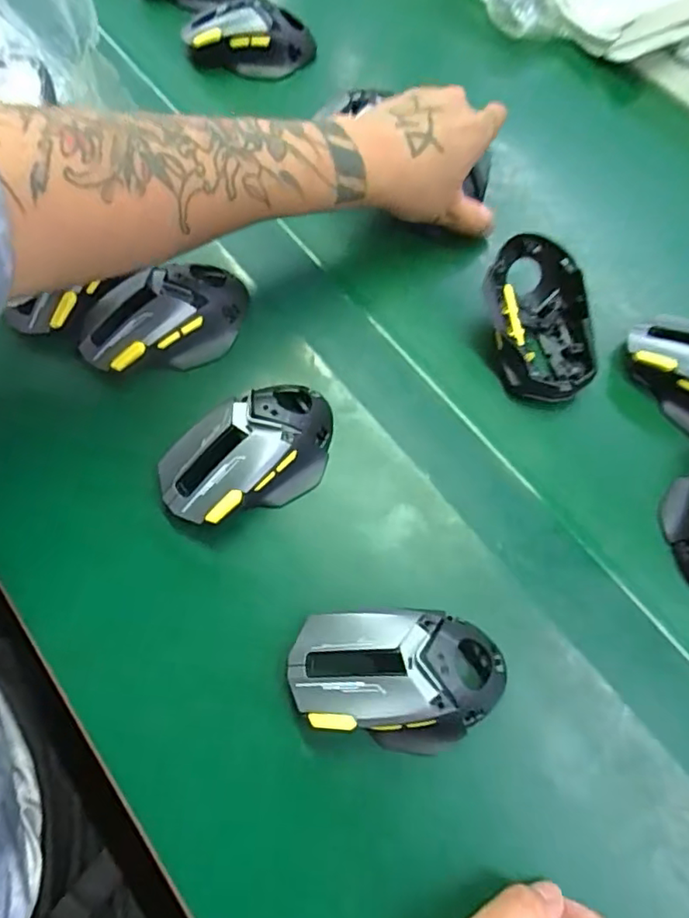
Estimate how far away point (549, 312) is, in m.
0.405
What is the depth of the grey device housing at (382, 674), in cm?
32.3
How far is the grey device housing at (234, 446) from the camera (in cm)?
37.3
